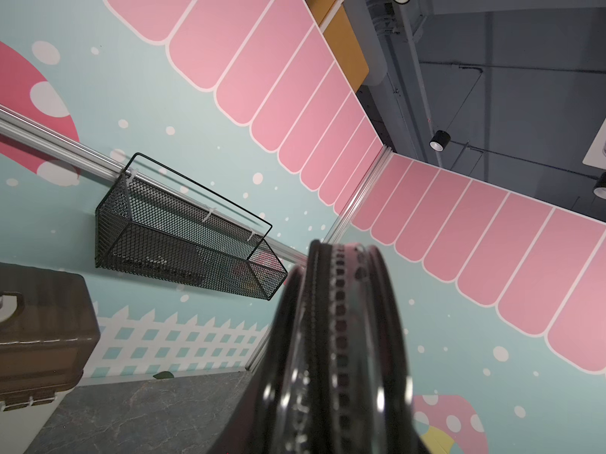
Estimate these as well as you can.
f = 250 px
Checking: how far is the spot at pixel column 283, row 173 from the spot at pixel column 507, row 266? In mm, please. 649 millimetres
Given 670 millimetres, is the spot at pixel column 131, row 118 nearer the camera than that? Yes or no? yes
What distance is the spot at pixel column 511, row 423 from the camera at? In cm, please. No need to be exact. Approximately 55 centimetres.
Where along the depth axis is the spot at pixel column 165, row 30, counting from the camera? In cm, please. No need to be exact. I'd say 45 centimetres.
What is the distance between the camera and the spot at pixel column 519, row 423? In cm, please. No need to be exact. 55 centimetres from the camera.
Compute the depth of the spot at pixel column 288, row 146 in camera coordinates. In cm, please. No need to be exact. Depth: 71 centimetres.
